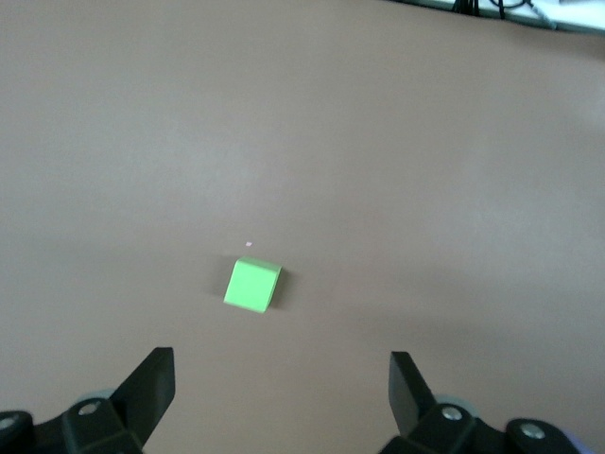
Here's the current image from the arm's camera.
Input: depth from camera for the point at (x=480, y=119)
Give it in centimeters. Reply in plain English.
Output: I'd say 54.3cm.
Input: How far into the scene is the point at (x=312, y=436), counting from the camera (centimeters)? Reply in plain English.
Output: Somewhere near 57.0cm.
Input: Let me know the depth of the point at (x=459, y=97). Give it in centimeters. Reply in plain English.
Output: Roughly 54.2cm from the viewpoint.
